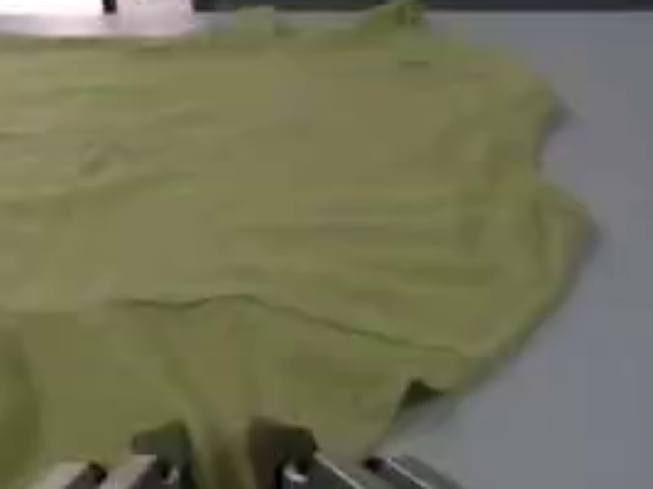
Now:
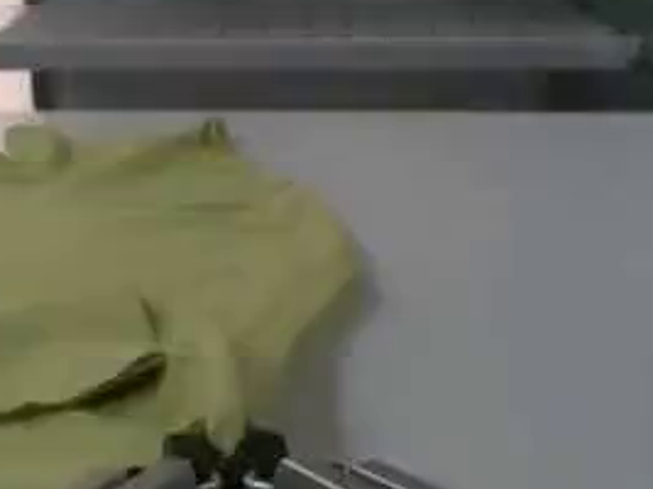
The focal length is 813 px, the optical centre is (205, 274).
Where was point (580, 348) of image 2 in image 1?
out of view
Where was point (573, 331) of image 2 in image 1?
out of view
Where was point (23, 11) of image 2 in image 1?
out of view
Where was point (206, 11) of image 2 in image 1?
out of view
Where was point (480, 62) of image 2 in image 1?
out of view
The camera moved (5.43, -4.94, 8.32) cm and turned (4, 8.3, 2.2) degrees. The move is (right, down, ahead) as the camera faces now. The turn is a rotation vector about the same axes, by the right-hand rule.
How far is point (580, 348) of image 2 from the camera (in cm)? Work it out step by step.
In image 1: out of view, so can't triangulate
Depth by eye ≈ 30.0 cm
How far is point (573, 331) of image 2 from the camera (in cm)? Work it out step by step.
In image 1: out of view, so can't triangulate
Depth by eye ≈ 31.1 cm
